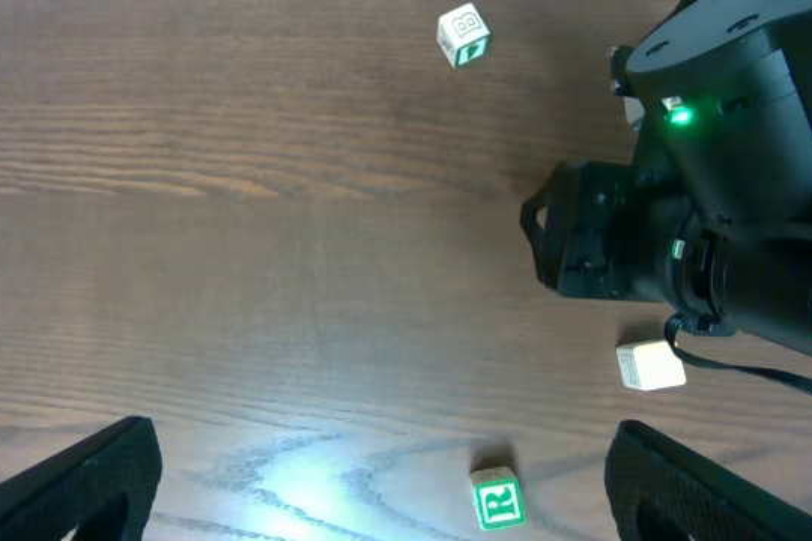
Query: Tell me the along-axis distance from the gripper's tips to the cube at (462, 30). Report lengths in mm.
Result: 344
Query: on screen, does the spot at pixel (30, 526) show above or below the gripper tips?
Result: Below.
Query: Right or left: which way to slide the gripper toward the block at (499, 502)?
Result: right
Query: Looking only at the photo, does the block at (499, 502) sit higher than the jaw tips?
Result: Nope.
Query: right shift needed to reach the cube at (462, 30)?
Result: Yep.
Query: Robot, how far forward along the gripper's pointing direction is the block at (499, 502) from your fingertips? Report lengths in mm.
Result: 147
